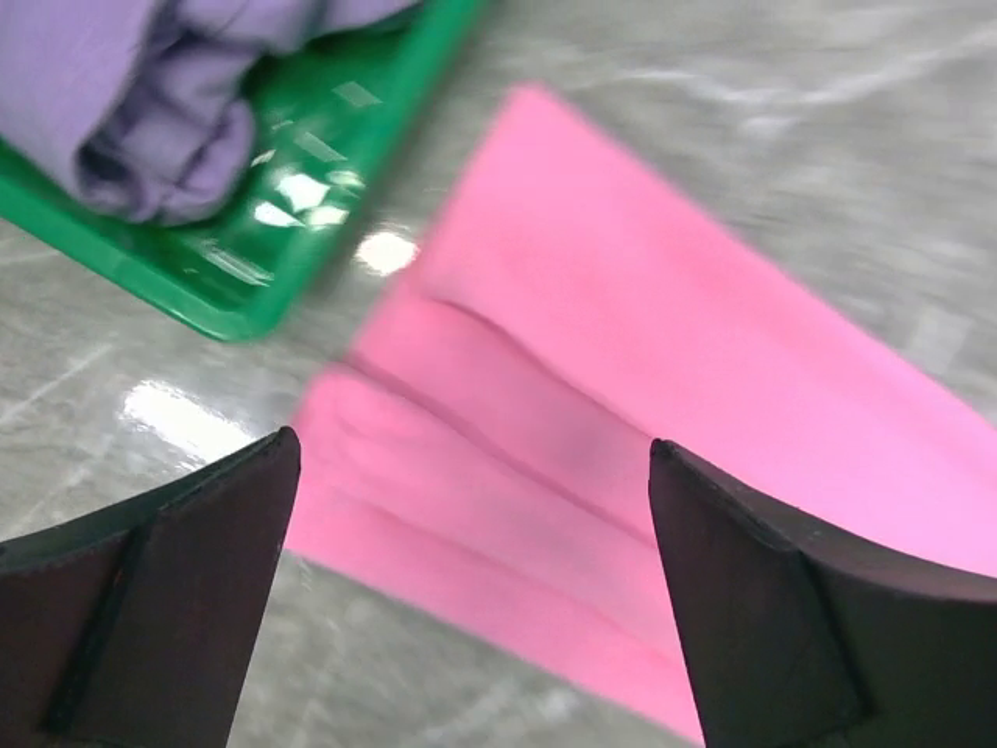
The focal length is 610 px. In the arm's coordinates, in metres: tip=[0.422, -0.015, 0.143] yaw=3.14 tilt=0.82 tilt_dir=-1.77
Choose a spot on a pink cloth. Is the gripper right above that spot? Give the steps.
Pink cloth: pixel (577, 318)
Going straight down, the gripper lands at: (428, 396)
Error right in the image ~ 0.066 m
Error up in the image ~ 0.034 m
Image right, in the arm's axes = (cos(yaw), sin(yaw)) = (cos(3.14), sin(3.14)) = (-1.000, 0.002)
Image up, in the arm's axes = (-sin(yaw), cos(yaw)) = (-0.002, -1.000)
Move = error right * image right + error up * image up = 0.066 * (-1.000, 0.002) + 0.034 * (-0.002, -1.000) = (-0.066, -0.034) m
Goal = tip + move = (0.422, -0.015) + (-0.066, -0.034) = (0.356, -0.049) m
Distance to move = sqrt((-0.066)**2 + (-0.034)**2) = 0.074 m
Lined up (within 0.02 m)? 0.074 >= 0.02, so no
